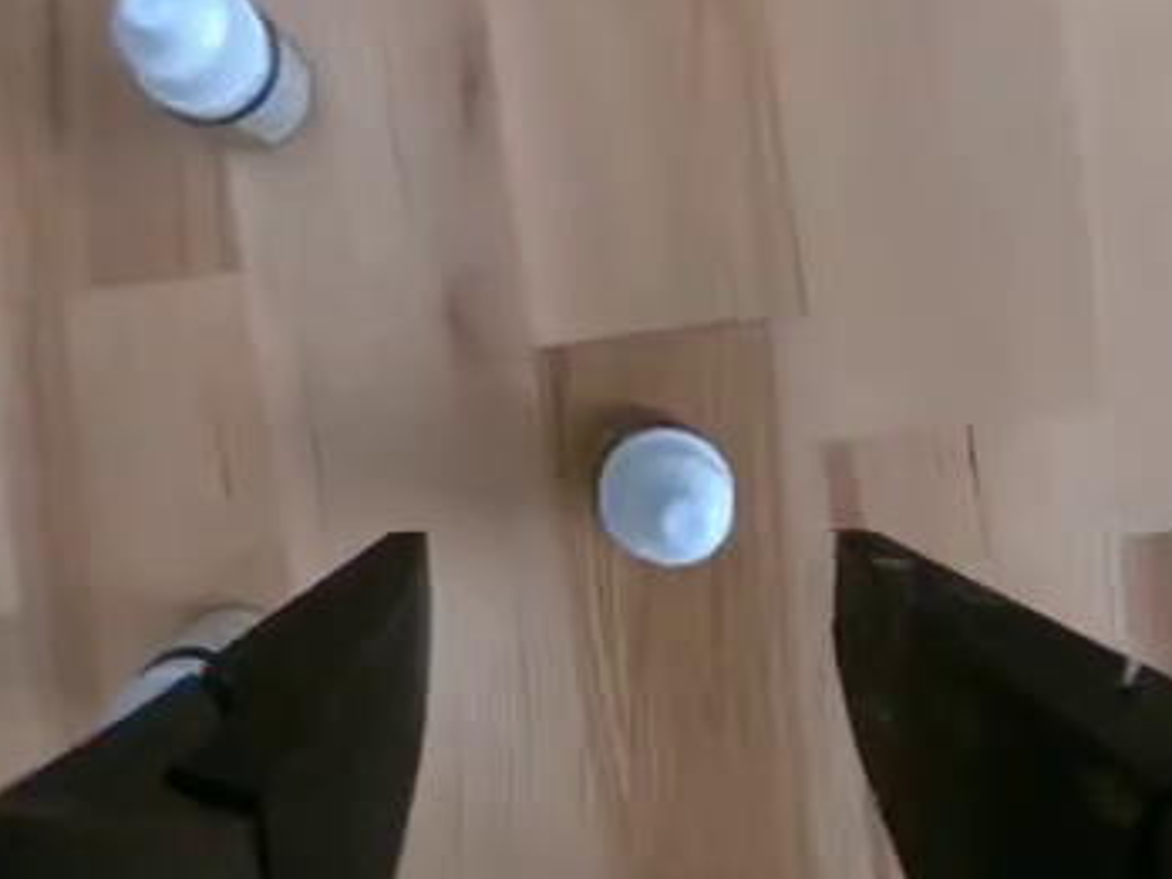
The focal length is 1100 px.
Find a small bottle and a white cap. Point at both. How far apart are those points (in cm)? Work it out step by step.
Small bottle: pixel (220, 65), depth ≈ 13.5 cm
White cap: pixel (668, 500), depth ≈ 14.1 cm
Difference across the image ≈ 7.8 cm
Depth difference = 14.1 − 13.5 = 0.6 cm
Total distance = √(difference across the image² + depth difference²) = √(7.8² + 0.6²) = 7.8 cm
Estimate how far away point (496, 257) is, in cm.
17.4
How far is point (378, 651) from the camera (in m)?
0.082
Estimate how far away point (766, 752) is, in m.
0.178
